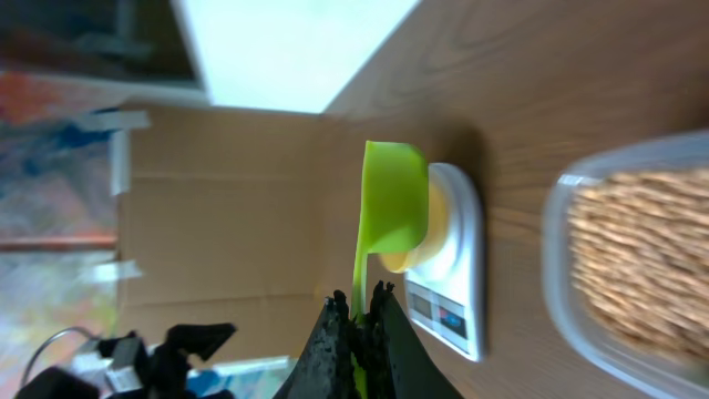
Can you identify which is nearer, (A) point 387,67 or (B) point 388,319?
(B) point 388,319

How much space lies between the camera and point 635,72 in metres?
0.243

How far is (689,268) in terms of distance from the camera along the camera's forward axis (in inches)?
6.59

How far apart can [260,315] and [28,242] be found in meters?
0.678

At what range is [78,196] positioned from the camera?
1022mm

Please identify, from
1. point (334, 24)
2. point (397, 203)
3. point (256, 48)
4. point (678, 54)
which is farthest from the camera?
point (256, 48)

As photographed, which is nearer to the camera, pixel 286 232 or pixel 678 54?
pixel 678 54

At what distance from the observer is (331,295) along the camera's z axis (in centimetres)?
103.6

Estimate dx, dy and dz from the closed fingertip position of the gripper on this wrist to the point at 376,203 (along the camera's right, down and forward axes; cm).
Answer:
(0.8, -3.3, 2.1)

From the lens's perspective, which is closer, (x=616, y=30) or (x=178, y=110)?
(x=616, y=30)

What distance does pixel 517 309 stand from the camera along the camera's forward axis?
343 mm

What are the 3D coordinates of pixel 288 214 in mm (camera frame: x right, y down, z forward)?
(-204, 55, 1178)

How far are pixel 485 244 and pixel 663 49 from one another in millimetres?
225

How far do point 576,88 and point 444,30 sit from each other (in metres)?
0.237

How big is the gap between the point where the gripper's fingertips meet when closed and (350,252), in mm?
774

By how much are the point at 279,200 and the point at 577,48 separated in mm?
985

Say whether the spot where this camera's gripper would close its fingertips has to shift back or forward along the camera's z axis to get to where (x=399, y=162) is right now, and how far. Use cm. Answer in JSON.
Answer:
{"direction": "forward", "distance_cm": 2.5}

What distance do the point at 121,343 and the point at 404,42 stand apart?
22.74 inches

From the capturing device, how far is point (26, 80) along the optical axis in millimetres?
1006

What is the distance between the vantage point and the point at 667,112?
0.224 m

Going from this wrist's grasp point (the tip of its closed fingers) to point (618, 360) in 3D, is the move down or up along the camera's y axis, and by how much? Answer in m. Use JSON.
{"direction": "down", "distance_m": 0.049}

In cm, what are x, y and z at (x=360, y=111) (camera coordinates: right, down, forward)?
(2.1, -19.3, 80.7)

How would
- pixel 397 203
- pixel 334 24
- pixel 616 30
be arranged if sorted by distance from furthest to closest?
pixel 334 24
pixel 616 30
pixel 397 203

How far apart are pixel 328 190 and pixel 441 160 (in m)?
0.636

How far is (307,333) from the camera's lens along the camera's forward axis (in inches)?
47.01

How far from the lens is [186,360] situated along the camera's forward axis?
480mm

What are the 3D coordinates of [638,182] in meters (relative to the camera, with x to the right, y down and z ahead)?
(0.147, -0.008, 0.183)
